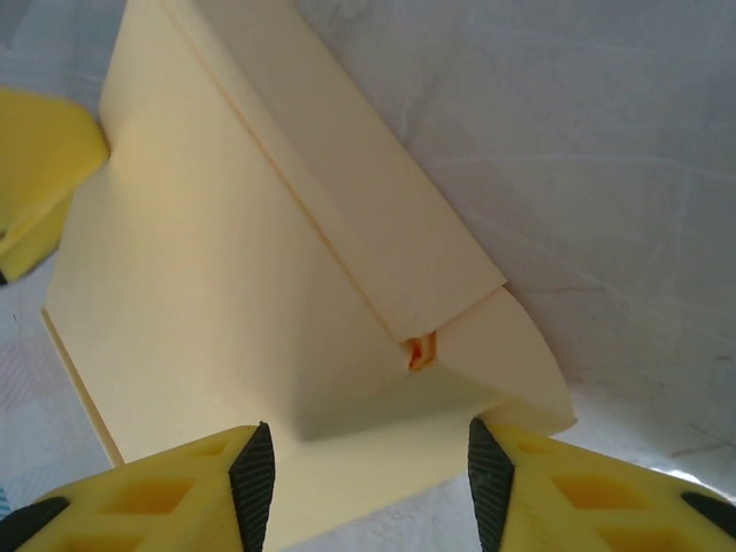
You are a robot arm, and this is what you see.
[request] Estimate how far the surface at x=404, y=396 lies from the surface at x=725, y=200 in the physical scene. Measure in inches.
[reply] roughly 3 in
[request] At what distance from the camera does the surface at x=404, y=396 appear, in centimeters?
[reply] roughly 9 cm
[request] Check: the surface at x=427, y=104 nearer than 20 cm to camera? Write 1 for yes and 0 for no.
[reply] 1
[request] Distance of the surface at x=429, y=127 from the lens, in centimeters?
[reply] roughly 11 cm
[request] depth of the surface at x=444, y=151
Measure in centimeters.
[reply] roughly 11 cm
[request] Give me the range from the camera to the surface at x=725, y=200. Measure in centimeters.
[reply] roughly 8 cm
